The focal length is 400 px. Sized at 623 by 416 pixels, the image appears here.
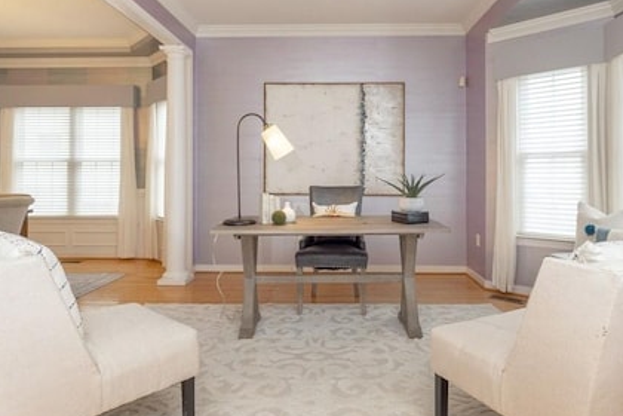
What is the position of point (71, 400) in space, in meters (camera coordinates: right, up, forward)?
(-0.78, -0.62, 1.39)

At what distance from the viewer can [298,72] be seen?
4.42 m

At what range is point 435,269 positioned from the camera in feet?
14.8

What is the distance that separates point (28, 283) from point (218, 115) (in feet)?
11.3

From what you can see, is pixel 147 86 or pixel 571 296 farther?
pixel 147 86

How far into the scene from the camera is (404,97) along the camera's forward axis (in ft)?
14.4

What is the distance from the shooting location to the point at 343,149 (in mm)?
4430

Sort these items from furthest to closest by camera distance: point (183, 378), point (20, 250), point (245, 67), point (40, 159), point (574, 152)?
point (40, 159) > point (245, 67) > point (574, 152) > point (183, 378) > point (20, 250)

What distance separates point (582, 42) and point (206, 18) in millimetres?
3590

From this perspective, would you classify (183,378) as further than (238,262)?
No

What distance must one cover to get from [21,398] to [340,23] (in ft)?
13.4

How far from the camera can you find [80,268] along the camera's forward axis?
4907mm

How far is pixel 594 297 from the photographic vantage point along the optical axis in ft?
3.59

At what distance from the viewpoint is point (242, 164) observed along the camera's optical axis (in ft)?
14.8

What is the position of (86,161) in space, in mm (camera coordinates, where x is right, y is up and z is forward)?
(-2951, 636, 5360)

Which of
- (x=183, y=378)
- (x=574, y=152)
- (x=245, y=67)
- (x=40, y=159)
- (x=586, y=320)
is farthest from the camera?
(x=40, y=159)

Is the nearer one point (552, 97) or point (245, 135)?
point (552, 97)

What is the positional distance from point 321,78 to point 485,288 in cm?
280

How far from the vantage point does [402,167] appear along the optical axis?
4407mm

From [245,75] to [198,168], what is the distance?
1.18m

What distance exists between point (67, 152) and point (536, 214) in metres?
5.64

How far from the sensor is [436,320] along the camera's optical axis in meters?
3.06

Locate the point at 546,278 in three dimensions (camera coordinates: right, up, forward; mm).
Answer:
(715, -210, 1205)
